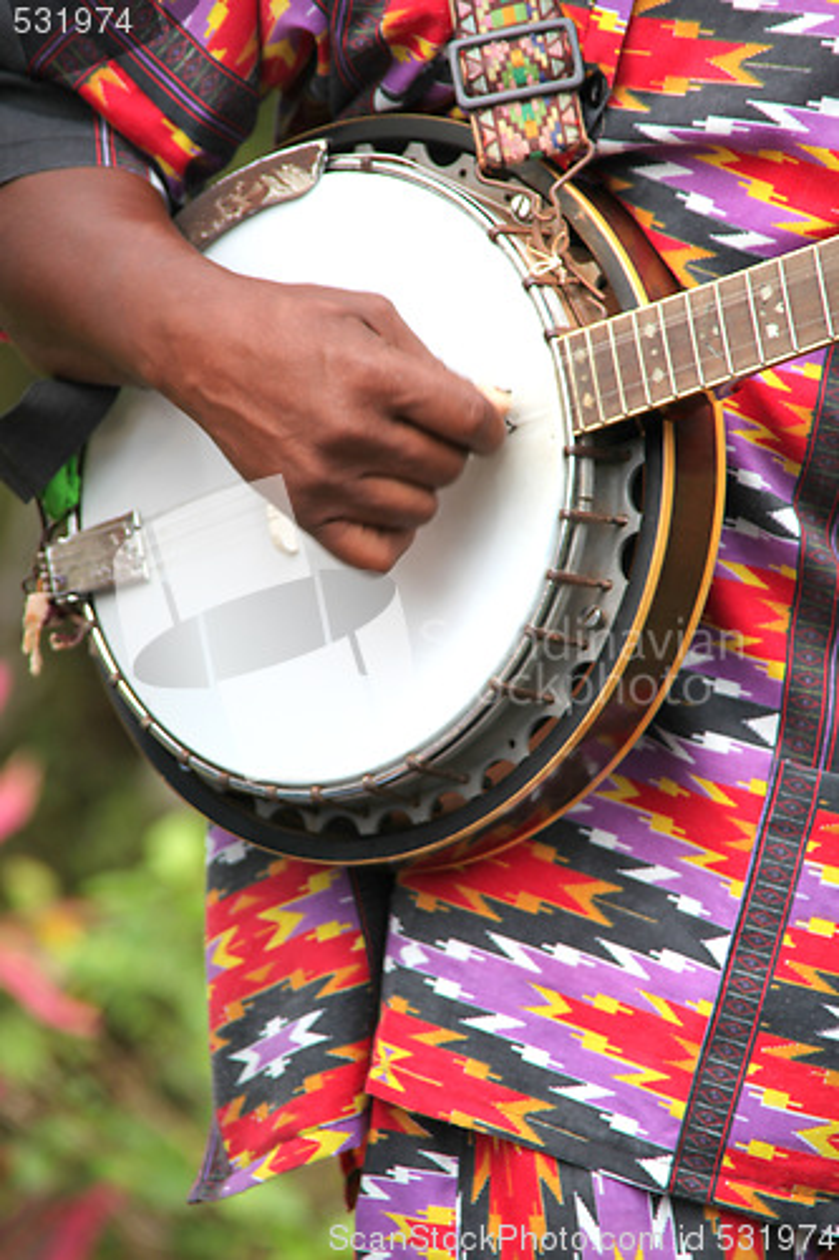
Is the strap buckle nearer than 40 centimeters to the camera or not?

Nope

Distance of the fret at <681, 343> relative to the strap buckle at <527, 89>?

14.5 centimeters

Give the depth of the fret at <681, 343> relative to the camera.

87.8 centimeters

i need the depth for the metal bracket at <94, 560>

106.0 centimeters

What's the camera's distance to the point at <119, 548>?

104.8 centimeters

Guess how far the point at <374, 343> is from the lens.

88.9 centimeters

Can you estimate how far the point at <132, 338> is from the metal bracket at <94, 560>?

15.4 centimeters

